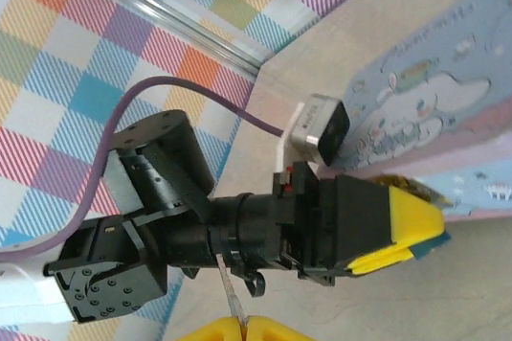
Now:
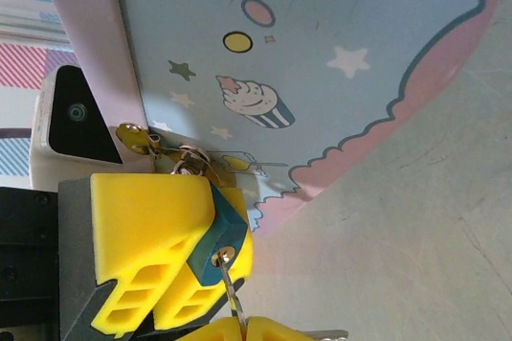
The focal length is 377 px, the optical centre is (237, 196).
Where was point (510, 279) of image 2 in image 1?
out of view
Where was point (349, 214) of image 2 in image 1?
hidden
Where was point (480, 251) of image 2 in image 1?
[505, 228]
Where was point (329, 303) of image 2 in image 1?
hidden
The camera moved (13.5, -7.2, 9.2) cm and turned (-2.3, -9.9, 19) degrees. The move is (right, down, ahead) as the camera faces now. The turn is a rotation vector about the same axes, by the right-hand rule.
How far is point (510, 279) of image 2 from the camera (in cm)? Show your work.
Match in image 1: out of view, so can't triangulate
Depth ≈ 11.2 cm
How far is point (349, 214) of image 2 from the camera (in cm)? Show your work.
Match in image 1: hidden, so can't triangulate
Depth ≈ 20.6 cm
